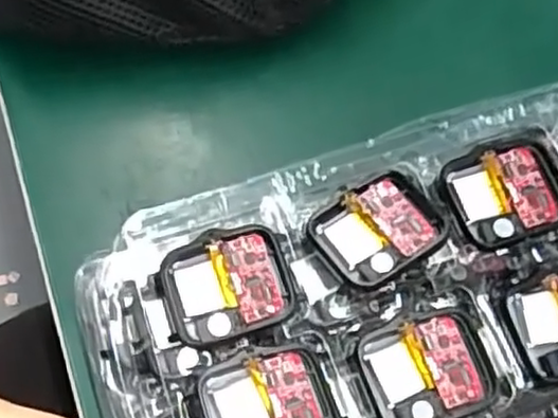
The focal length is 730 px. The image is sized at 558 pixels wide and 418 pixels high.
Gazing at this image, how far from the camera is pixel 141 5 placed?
0.337 metres

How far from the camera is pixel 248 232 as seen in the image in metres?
0.257

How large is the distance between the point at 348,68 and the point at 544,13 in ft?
0.388

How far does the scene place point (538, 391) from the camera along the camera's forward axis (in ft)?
0.834

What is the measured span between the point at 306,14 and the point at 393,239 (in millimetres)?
142

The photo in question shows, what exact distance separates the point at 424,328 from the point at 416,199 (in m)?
0.048

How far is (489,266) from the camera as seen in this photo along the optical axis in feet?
0.924

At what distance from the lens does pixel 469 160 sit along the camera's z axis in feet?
0.938

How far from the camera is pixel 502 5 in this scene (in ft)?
1.381

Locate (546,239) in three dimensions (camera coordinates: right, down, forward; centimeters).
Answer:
(10.0, 1.2, 28.4)

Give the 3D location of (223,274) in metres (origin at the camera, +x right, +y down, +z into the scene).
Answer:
(-0.020, 0.023, 0.255)

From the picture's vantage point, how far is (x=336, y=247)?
0.870ft

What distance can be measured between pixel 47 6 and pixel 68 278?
0.410 ft

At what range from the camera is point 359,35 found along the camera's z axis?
0.395 m

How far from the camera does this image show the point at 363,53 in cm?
39.7

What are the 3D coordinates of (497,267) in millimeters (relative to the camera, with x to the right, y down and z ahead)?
(81, 23, 282)

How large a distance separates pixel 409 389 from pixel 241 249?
75 mm
